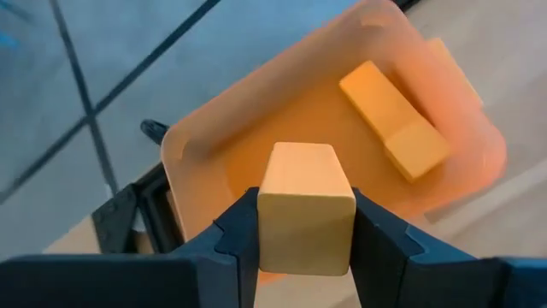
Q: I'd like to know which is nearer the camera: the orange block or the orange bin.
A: That would be the orange block.
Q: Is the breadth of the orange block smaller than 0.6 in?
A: no
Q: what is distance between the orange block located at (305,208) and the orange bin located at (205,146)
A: Roughly 7.1 in.
